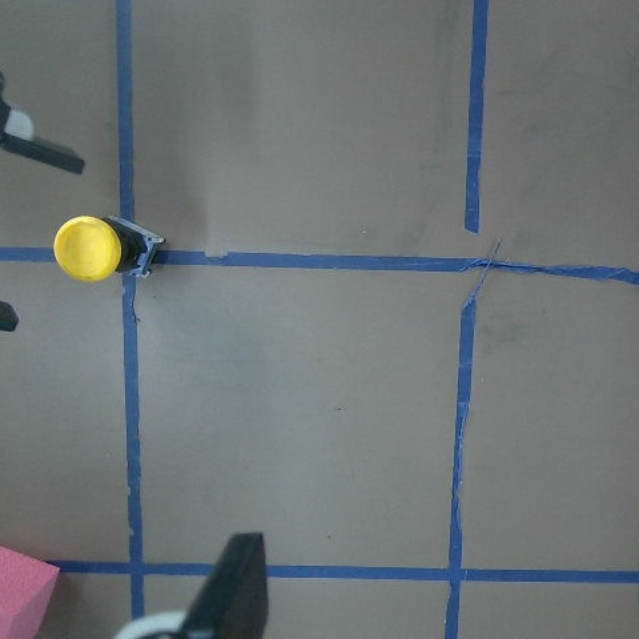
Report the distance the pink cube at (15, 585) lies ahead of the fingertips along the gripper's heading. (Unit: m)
0.256 meters
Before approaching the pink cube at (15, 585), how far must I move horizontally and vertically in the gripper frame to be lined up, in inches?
11.4 inches to the left / 6.2 inches down
